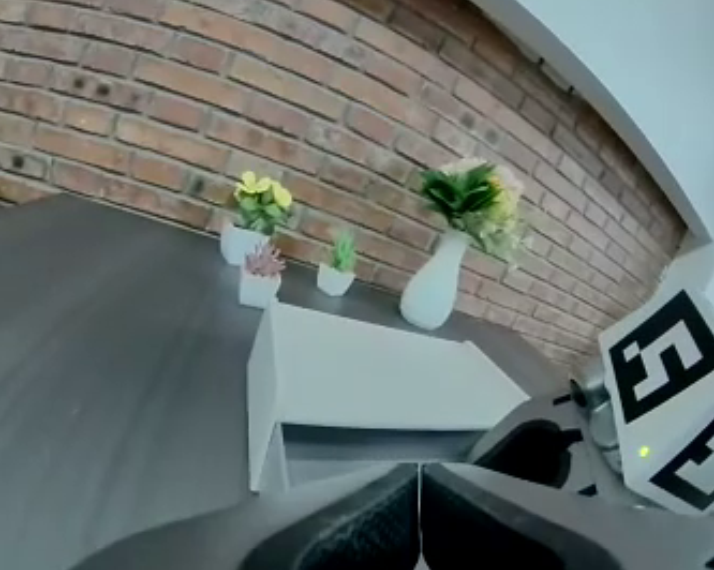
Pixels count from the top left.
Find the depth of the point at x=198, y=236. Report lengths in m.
It's about 0.61 metres away.
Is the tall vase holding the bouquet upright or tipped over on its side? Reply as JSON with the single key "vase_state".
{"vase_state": "upright"}
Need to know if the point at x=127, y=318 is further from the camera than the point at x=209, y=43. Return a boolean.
false
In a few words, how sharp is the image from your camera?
Somewhat soft and slightly blurry
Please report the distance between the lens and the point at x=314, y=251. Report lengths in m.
0.70 metres, roughly.
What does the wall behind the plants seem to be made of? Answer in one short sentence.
It seems to be made of reddish-brown bricks with mortar between them.
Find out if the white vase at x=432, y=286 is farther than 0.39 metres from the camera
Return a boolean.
true
